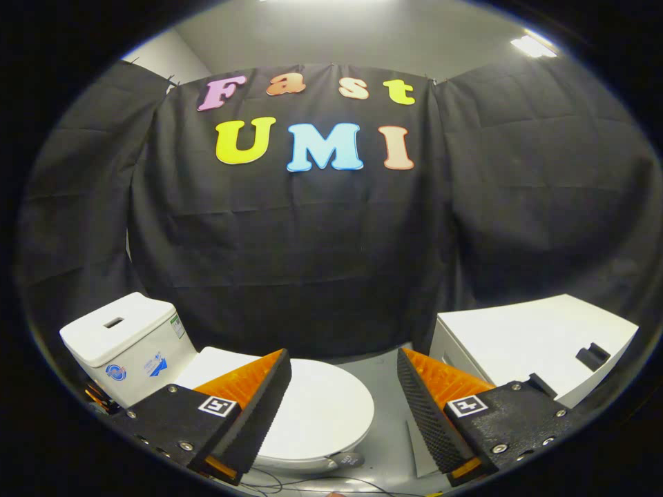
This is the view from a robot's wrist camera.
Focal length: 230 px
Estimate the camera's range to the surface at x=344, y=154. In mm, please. 1023
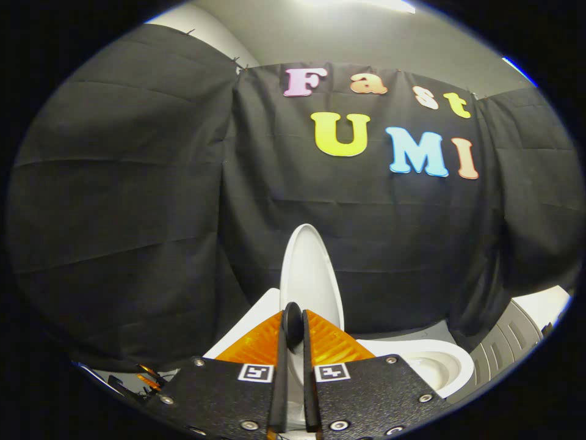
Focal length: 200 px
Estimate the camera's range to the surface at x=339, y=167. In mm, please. 978
